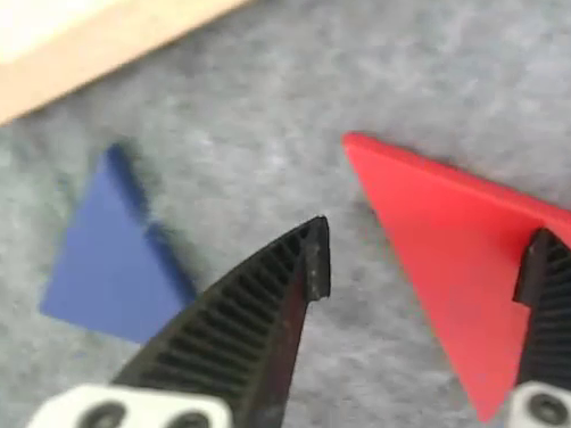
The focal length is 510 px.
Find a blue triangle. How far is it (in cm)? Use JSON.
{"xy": [106, 255], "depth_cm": 13.3}
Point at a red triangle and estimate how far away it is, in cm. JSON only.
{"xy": [472, 263], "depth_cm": 13.3}
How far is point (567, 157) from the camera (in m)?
0.128
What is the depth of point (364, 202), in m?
0.135
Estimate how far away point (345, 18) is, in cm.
11.4
